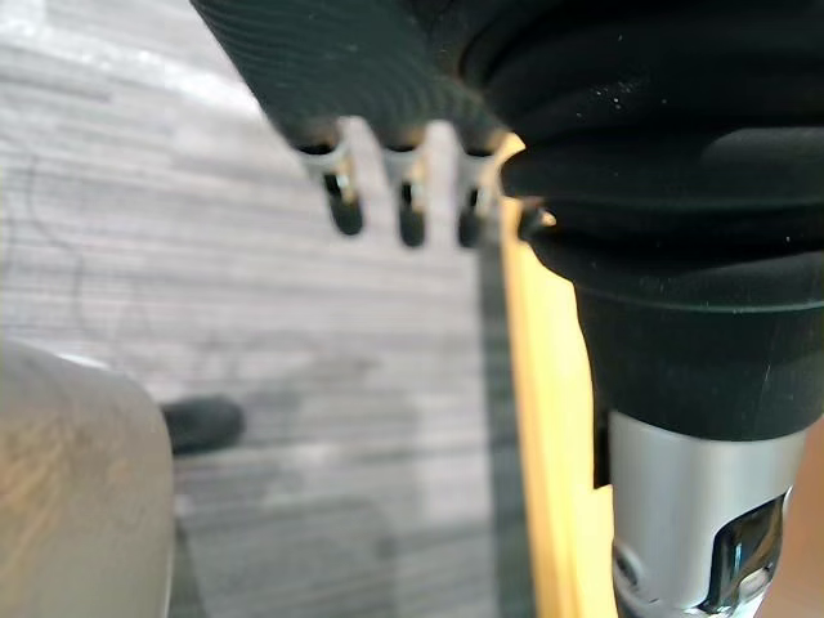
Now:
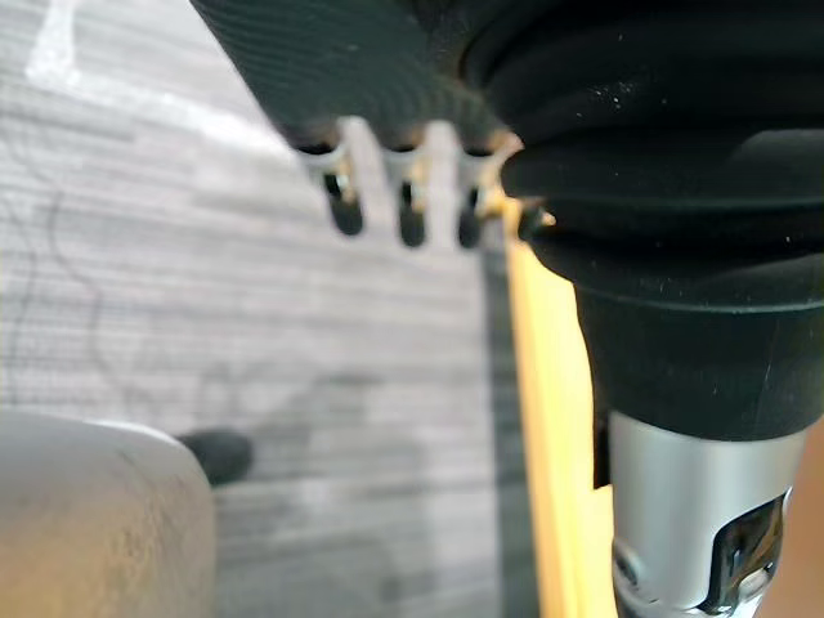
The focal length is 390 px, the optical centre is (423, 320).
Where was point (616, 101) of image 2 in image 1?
on the gripper
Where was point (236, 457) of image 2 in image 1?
[227, 424]
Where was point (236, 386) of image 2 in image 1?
[225, 355]
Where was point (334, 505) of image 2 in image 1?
[327, 470]
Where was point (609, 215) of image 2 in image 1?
on the gripper
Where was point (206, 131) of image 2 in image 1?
[185, 91]
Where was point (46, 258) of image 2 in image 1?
[24, 223]
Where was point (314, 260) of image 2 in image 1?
[302, 227]
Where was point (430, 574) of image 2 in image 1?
[424, 534]
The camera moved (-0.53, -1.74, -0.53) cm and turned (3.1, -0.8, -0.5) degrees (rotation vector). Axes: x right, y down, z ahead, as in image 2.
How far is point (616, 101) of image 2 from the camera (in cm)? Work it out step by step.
Same point in image 1: it moves with the camera, so can't triangulate
Depth ~ 5.4 cm
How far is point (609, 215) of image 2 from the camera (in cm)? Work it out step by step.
Same point in image 1: it moves with the camera, so can't triangulate
Depth ~ 6.2 cm
